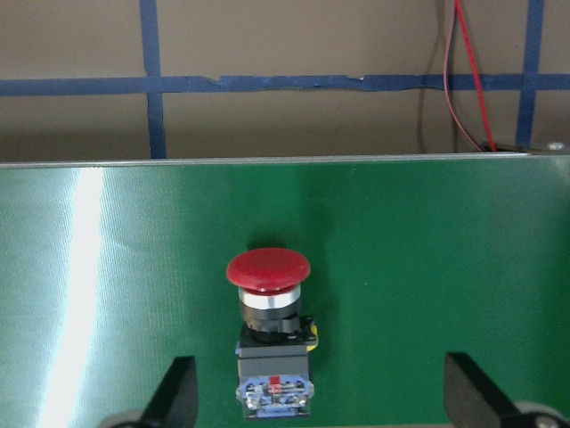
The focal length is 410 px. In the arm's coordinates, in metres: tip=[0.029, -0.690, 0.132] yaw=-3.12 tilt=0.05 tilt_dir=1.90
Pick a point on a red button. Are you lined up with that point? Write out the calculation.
Red button: pixel (264, 271)
Where the gripper would land: (310, 320)
Offset right in the picture ≈ -0.021 m
Offset up in the picture ≈ 0.028 m
Picture right, in the arm's axes = (cos(yaw), sin(yaw)) = (cos(-3.12), sin(-3.12)) = (-1.000, -0.022)
Picture up, in the arm's axes = (-sin(yaw), cos(yaw)) = (0.022, -1.000)
Move = offset right × picture right + offset up × picture up = -0.021 × (-1.000, -0.022) + 0.028 × (0.022, -1.000) = (0.022, -0.028) m
New position = tip + move = (0.029, -0.690) + (0.022, -0.028) = (0.051, -0.718) m
Length of the move = √(0.022² + (-0.028)²) = 0.036 m
Lined up (within 0.02 m)? 0.036 ≥ 0.02, so no
